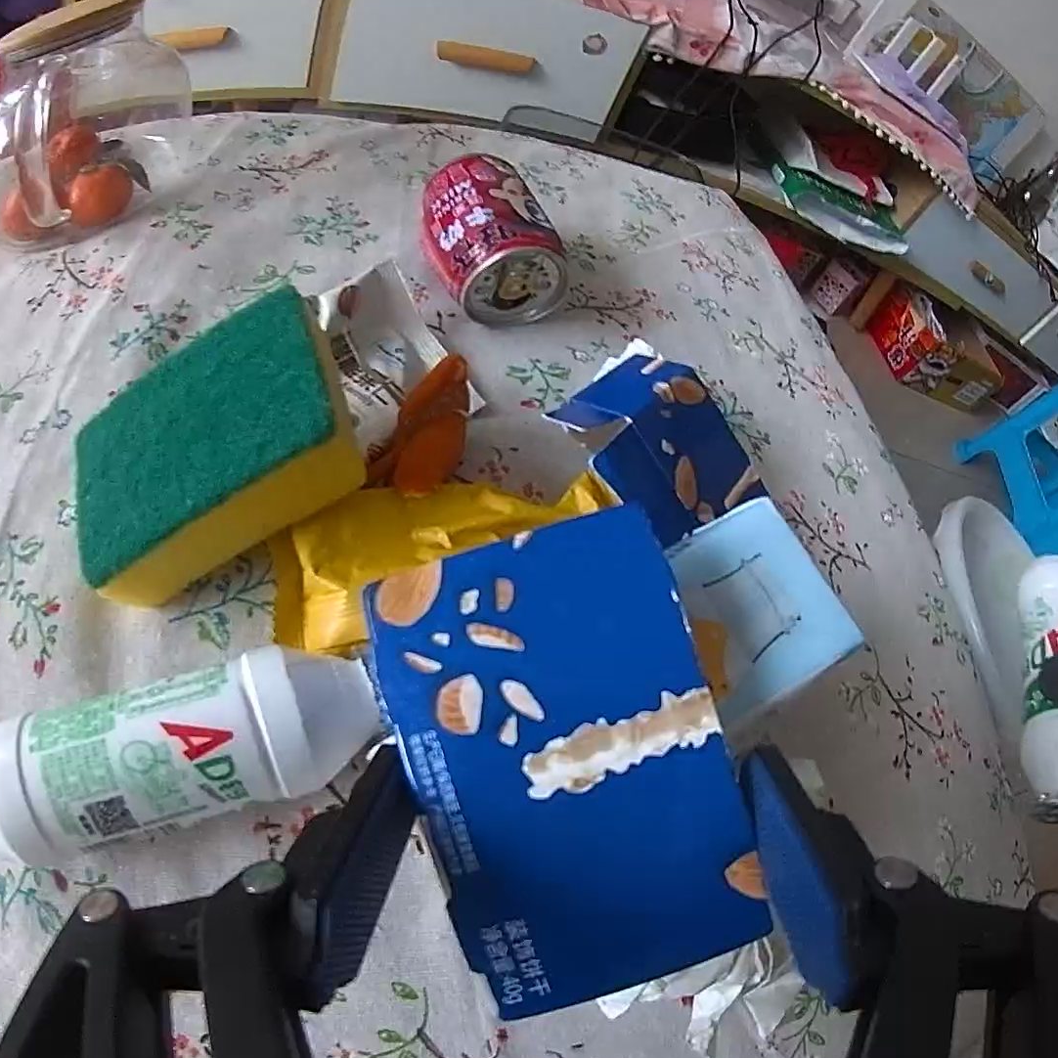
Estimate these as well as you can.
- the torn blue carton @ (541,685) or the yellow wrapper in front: torn blue carton
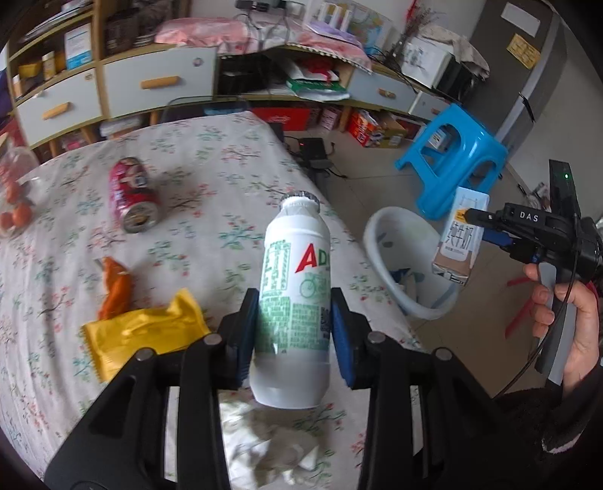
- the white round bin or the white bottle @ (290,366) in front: white bottle
